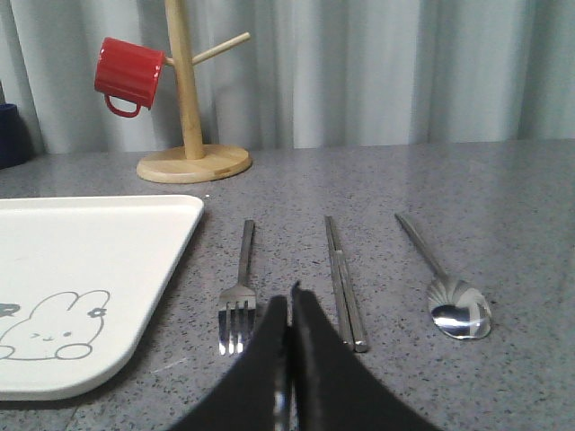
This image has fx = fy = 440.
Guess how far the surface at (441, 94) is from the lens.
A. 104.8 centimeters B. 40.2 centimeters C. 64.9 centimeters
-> C
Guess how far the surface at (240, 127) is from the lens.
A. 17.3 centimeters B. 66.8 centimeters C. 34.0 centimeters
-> B
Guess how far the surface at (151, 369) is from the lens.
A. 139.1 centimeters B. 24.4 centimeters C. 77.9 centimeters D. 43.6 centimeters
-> B
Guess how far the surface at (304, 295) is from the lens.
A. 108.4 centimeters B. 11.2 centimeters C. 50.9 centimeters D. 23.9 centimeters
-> B
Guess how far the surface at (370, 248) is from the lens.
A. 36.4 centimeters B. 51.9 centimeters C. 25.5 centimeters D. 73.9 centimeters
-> A
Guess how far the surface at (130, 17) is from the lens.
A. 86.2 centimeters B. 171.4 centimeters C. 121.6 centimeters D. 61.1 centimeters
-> D
